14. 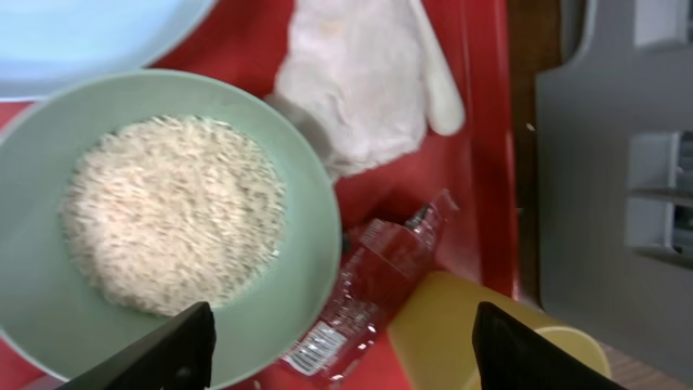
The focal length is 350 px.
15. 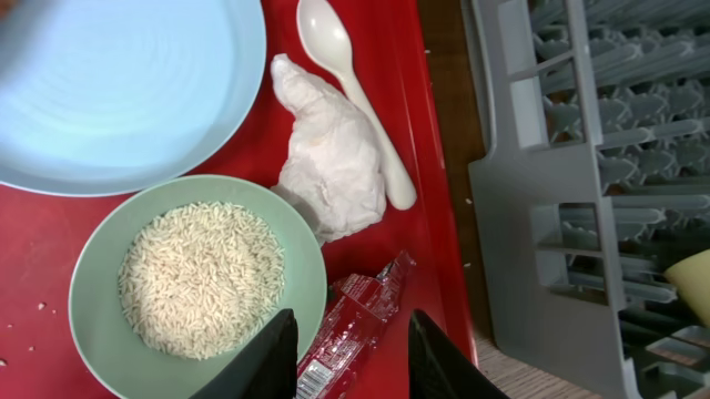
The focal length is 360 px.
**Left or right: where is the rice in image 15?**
left

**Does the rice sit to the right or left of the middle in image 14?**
left

